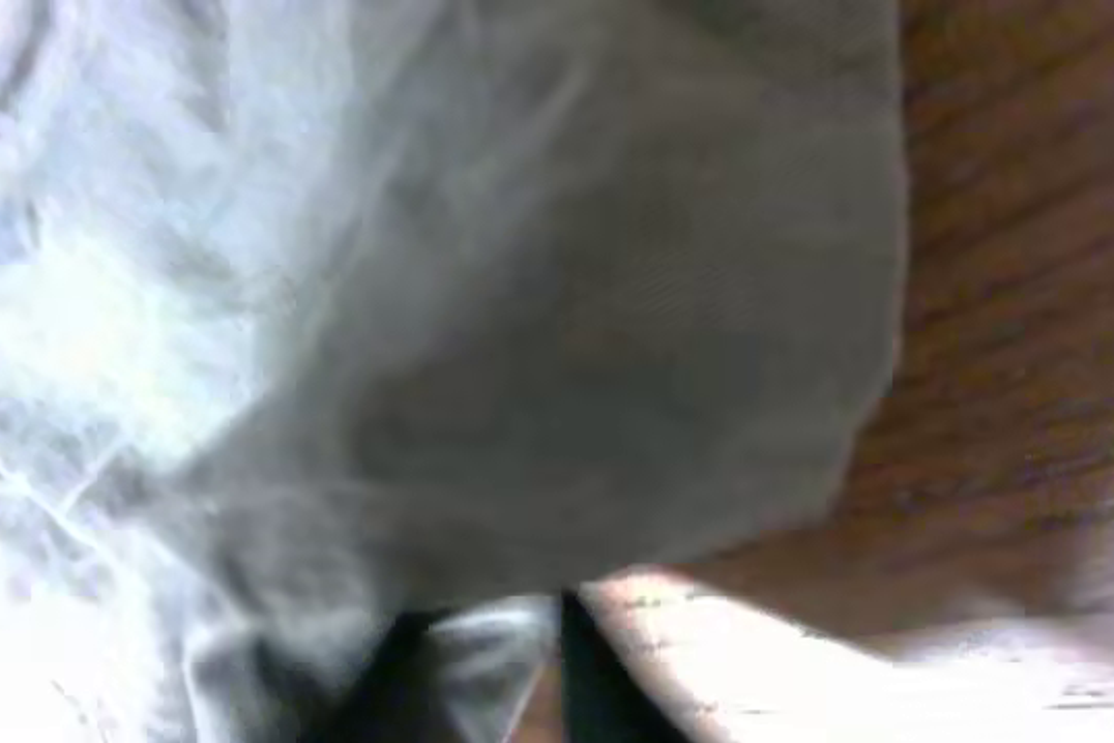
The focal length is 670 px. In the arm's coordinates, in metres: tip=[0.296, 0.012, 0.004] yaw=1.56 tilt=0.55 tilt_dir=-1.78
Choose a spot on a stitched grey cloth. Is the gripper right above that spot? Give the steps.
Stitched grey cloth: pixel (367, 309)
Going straight down, the gripper lands at: (540, 559)
Gap right in the picture ≈ -0.032 m
Gap up in the picture ≈ 0.038 m
Picture right, in the arm's axes = (cos(yaw), sin(yaw)) = (cos(1.56), sin(1.56)) = (0.011, 1.000)
Picture up, in the arm's axes = (-sin(yaw), cos(yaw)) = (-1.000, 0.011)
Move = gap right × picture right + gap up × picture up = -0.032 × (0.011, 1.000) + 0.038 × (-1.000, 0.011) = (-0.038, -0.032) m
Target = tip + move = (0.296, 0.012) + (-0.038, -0.032) = (0.258, -0.020) m
Distance to move = √((-0.038)² + (-0.032)²) = 0.050 m
Lined up (within 0.02 m)? 0.050 ≥ 0.02, so no
